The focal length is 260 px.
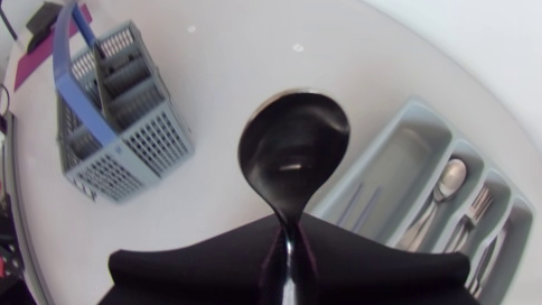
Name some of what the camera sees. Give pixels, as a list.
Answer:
- fork (477,202)

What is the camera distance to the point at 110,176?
9.99 inches

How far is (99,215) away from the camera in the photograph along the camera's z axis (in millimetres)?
305

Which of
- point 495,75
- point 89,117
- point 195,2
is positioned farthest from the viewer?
point 195,2

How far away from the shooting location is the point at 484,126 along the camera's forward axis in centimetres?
35.4

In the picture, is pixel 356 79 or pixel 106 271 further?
pixel 356 79

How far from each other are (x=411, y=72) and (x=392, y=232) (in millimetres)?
322

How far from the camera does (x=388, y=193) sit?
0.306 metres

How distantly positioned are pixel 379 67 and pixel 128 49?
0.418 meters

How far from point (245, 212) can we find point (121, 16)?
0.642 metres

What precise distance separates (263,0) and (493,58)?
1.758 feet

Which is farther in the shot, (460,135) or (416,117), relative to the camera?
(416,117)

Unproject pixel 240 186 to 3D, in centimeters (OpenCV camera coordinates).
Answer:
(-4.0, 4.3, 32.2)

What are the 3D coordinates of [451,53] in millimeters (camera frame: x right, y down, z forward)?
(402, -225, 435)

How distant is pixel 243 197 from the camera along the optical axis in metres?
0.315

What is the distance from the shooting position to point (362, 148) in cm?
34.1

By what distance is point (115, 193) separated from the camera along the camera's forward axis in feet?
0.939

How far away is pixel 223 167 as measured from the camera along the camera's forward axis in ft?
1.099
